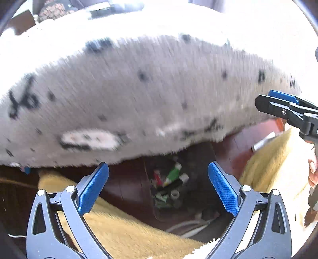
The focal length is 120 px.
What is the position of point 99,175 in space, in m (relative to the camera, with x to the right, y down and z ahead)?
(-0.051, 0.041, 0.090)

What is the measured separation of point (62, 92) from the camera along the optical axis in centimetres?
9.2

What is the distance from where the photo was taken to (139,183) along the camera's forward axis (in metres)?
0.453

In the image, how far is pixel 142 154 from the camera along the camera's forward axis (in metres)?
0.239

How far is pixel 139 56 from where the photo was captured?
0.326 ft

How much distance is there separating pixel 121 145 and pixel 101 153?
0.141 ft

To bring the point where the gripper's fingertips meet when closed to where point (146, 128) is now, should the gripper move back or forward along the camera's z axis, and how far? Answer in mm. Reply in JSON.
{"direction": "forward", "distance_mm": 34}

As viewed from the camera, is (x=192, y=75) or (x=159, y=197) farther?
(x=159, y=197)

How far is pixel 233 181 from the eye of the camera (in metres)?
0.073

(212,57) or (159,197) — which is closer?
(212,57)

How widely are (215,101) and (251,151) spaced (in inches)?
26.83

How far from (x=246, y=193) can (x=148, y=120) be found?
0.423ft

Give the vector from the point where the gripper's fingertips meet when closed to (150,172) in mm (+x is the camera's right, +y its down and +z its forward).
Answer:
(-34, 138, 330)

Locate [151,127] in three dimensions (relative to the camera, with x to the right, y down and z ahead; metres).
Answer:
(-0.011, -0.001, 0.165)

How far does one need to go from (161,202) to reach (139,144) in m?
0.320

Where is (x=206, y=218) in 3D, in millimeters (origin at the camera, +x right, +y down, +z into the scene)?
(182, 343, 350)

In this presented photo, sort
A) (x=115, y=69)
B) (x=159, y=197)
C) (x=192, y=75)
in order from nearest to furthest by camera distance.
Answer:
(x=115, y=69), (x=192, y=75), (x=159, y=197)

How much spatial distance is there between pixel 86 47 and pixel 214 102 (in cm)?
17.3

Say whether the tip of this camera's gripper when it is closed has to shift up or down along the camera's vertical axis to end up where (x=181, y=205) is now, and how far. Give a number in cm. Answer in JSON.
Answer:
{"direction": "down", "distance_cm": 25.2}

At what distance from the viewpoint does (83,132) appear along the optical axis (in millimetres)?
134

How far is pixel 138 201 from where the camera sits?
0.414 metres

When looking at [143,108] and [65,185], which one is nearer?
[143,108]

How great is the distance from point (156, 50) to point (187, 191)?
46.0cm

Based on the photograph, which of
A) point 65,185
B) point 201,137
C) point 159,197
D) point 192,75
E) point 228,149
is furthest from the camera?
point 228,149

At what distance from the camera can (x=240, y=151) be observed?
23.25 inches

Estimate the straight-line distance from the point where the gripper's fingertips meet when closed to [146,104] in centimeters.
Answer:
6.2

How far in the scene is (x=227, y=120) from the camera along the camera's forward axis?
8.34 inches
